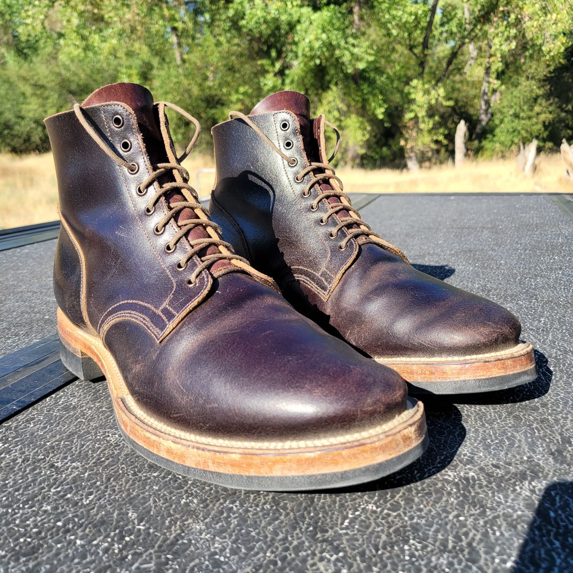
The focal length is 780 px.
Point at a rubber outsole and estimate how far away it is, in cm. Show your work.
Position in the image: (249, 455)
Endpoints: (63, 364), (407, 464)
Apparent span = √((407 - 63)² + (464 - 364)²) = 358 px
True span ≈ 19.4 cm
Distance = focal length × true span / apparent span = 780 × 19.4 / 358 = 42.3 cm
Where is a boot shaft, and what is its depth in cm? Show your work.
Position in the image: (124, 218)
Endpoints: (98, 91), (157, 338)
Apparent span = √((157 - 98)² + (338 - 91)²) = 254 px
True span ≈ 16.9 cm
Distance = focal length × true span / apparent span = 780 × 16.9 / 254 = 51.9 cm
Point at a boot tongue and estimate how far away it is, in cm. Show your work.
Position in the image: (152, 146)
Endpoints: (118, 84), (221, 268)
Apparent span = √((221 - 118)² + (268 - 84)²) = 211 px
True span ≈ 14.1 cm
Distance = focal length × true span / apparent span = 780 × 14.1 / 211 = 52.1 cm
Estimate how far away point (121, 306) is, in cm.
51.0
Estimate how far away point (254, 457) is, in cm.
41.9
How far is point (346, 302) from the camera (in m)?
0.575
